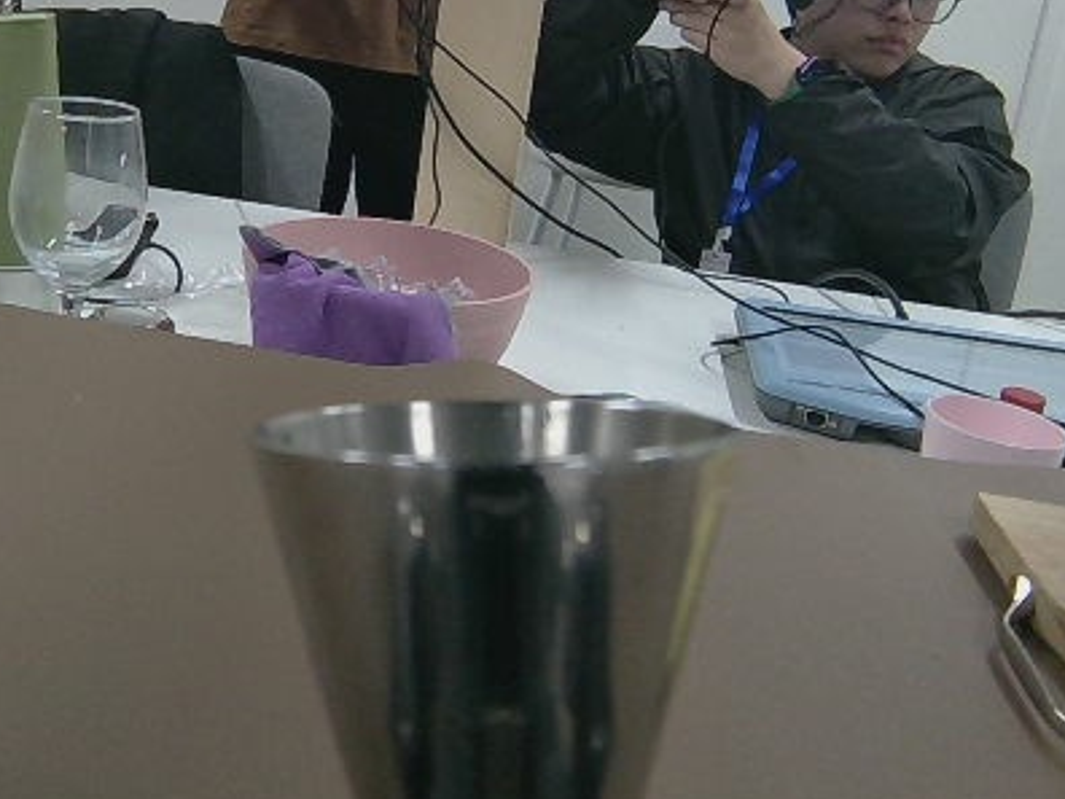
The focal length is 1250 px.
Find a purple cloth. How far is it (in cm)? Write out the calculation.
Pixel: (313, 308)
Opposite edges: (251, 294), (452, 331)
Apparent size = √((452 − 251)² + (331 − 294)²) = 204 px
Physical size ≈ 12.3 cm
Depth = focal length × physical size ÷ apparent size = 1250 × 12.3 ÷ 204 = 75.4 cm
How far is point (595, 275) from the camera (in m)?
1.22
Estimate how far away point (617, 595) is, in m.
0.11
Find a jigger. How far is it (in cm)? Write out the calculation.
Pixel: (498, 560)
Opposite edges: (305, 629), (687, 629)
Apparent size = 687 − 305 = 382 px
Physical size ≈ 3.6 cm
Depth = focal length × physical size ÷ apparent size = 1250 × 3.6 ÷ 382 = 11.8 cm
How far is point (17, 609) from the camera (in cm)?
38.4
